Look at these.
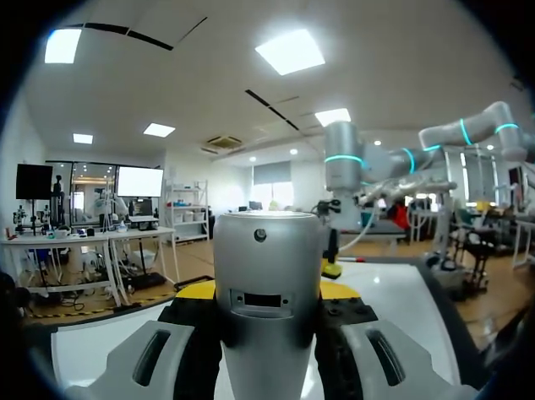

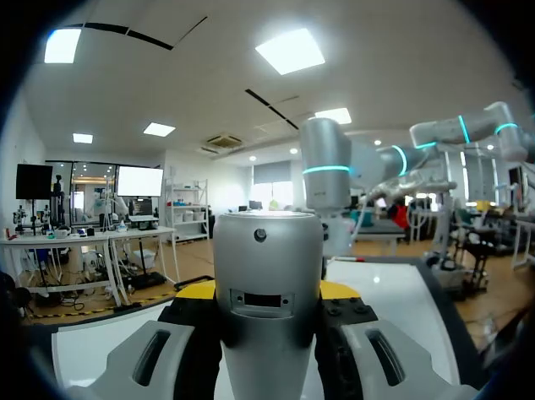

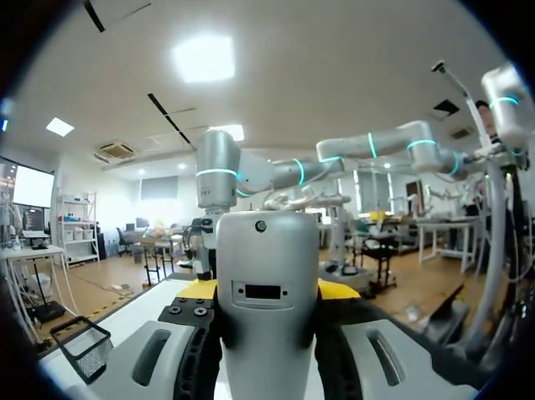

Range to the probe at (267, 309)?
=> About 0.07 metres.
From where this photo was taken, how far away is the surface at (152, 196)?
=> Somewhere near 4.60 metres.
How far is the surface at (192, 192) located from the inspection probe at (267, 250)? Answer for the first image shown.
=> Just about 5.40 metres.
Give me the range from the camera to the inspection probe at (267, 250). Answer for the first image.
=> The inspection probe at (267, 250) sits about 0.07 metres away.
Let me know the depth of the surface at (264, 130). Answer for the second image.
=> Looks like 3.78 metres.
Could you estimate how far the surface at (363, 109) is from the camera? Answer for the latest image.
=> It's 2.37 metres away.
